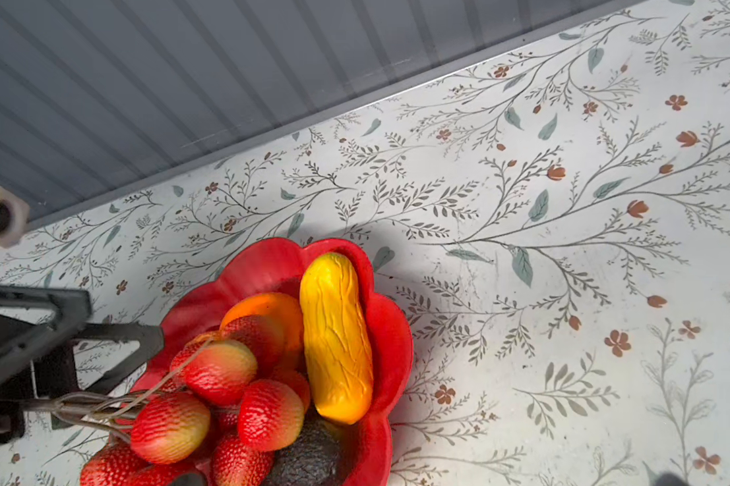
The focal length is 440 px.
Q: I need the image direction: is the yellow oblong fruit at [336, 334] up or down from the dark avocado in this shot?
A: up
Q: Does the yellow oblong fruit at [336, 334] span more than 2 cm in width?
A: yes
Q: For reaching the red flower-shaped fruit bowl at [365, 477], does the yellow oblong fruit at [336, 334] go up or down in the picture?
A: down
